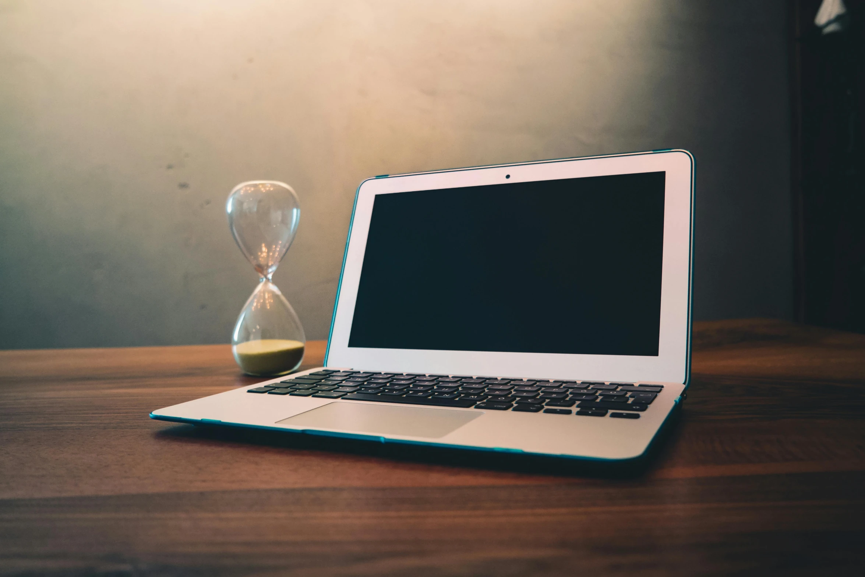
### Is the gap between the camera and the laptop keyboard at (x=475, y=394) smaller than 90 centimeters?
yes

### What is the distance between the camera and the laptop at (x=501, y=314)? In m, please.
Somewhere near 0.482 meters.

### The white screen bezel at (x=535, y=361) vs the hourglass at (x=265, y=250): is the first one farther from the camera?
no

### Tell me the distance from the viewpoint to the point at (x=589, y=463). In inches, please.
Roughly 11.6 inches.

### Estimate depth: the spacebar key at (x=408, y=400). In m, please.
0.387 meters from the camera.

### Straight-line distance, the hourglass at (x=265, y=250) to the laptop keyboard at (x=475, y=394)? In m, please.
approx 0.263 meters

